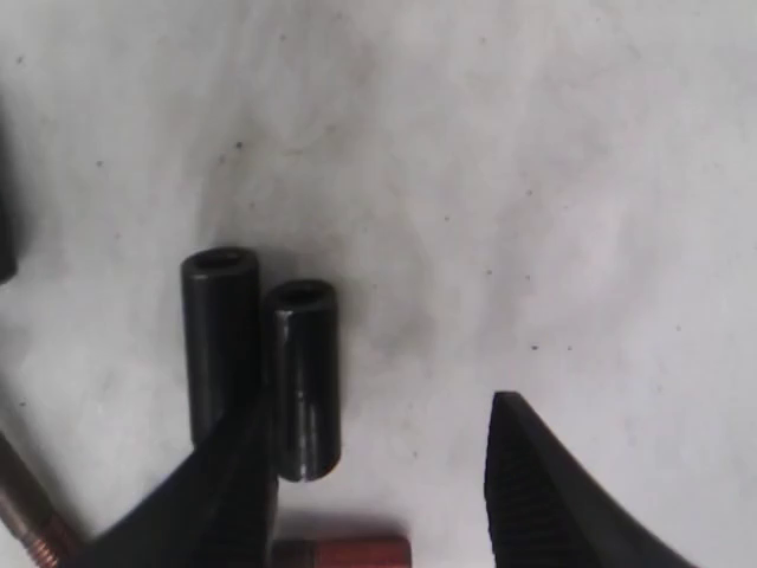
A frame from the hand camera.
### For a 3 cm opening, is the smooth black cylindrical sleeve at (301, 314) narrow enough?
Yes.

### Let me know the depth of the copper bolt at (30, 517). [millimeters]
About 129 mm.

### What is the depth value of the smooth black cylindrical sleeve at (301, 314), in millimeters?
About 120 mm.

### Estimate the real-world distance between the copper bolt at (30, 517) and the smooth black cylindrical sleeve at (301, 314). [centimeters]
About 7.6 cm.

